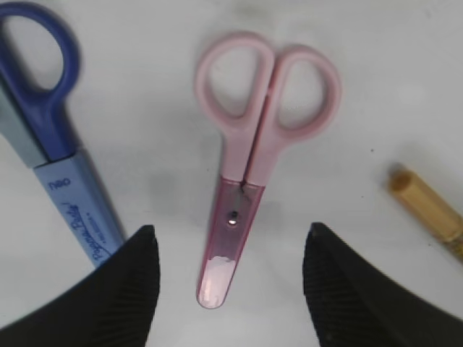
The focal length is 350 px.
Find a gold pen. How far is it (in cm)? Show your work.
Location: (427, 210)
Opposite edges: (420, 222), (443, 199)
Size in pixels = sqrt((443 - 420)^2 + (222 - 199)^2) = 33 px
Actual size ≈ 1.3 cm
Distance = focal length * actual size / size in pixels = 350 * 1.3 / 33 = 13.8 cm
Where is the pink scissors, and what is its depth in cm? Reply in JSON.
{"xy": [249, 144], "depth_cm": 13.3}
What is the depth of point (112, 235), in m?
0.15
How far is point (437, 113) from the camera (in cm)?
13.5
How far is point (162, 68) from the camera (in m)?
0.13
